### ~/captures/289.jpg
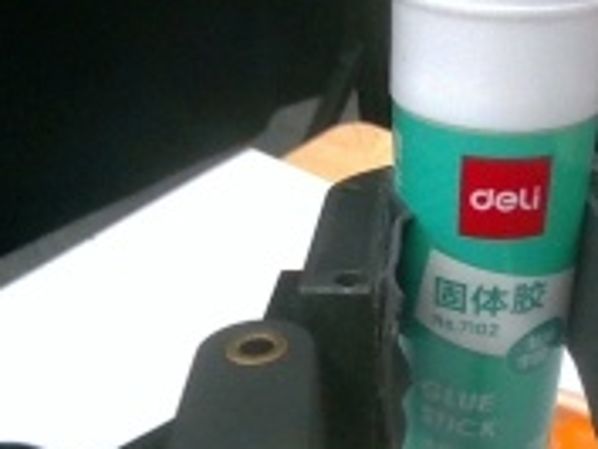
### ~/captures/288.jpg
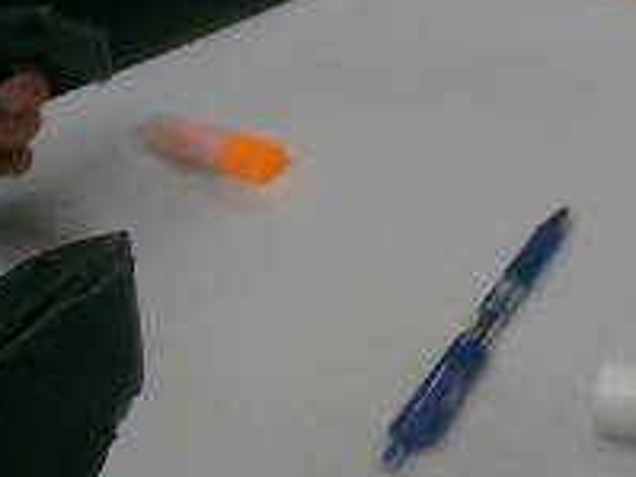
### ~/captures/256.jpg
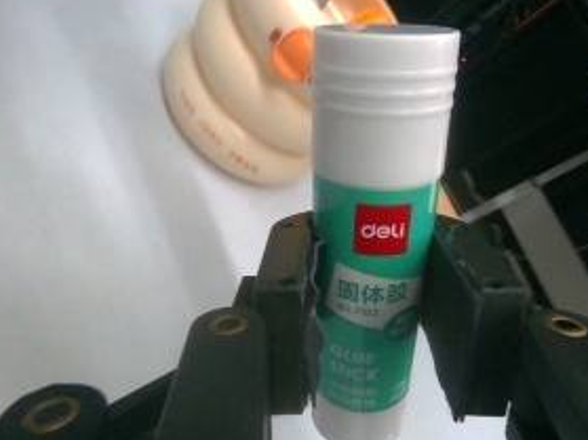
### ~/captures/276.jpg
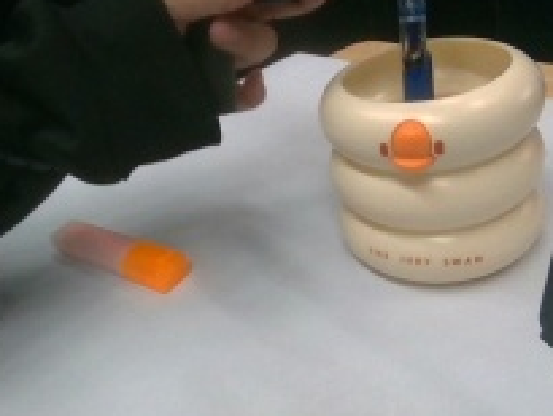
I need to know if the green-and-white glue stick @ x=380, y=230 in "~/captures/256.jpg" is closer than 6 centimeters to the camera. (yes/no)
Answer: No.
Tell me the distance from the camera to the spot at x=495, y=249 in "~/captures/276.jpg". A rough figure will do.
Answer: The depth of the spot at x=495, y=249 in "~/captures/276.jpg" is 29 centimeters.
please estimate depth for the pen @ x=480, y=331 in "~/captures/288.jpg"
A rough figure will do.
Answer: The pen @ x=480, y=331 in "~/captures/288.jpg" appears at a camera distance of 27 centimeters.
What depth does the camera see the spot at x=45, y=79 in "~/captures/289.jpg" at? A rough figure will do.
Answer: The distance between the lens and the spot at x=45, y=79 in "~/captures/289.jpg" is 113 centimeters.
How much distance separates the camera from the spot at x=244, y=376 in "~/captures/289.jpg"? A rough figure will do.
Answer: The spot at x=244, y=376 in "~/captures/289.jpg" lies at roughly 7 centimeters from the camera.
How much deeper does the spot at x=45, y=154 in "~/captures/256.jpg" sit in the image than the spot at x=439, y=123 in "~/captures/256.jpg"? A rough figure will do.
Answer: The front-to-back separation from the spot at x=439, y=123 in "~/captures/256.jpg" back to the spot at x=45, y=154 in "~/captures/256.jpg" is 11 centimeters.
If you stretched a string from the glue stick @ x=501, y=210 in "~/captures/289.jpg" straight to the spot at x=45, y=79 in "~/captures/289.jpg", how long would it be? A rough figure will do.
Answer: distance from the glue stick @ x=501, y=210 in "~/captures/289.jpg" to the spot at x=45, y=79 in "~/captures/289.jpg" is roughly 113 centimeters
